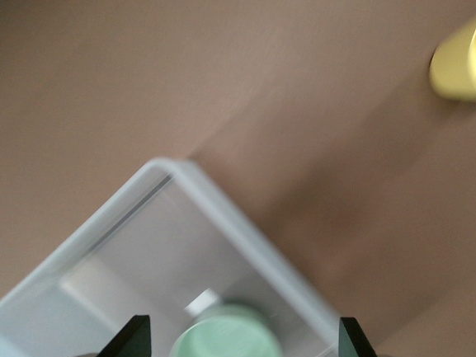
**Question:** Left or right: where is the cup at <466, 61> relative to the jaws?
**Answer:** right

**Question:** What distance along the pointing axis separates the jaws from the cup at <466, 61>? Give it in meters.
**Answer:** 0.119

